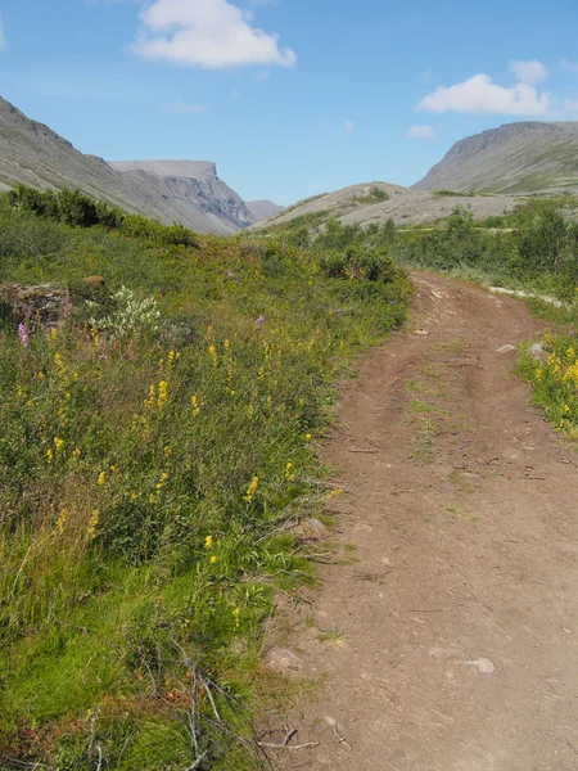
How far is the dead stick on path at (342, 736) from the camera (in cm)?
282.4
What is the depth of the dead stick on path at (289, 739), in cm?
274.0
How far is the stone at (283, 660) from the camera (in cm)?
328.7
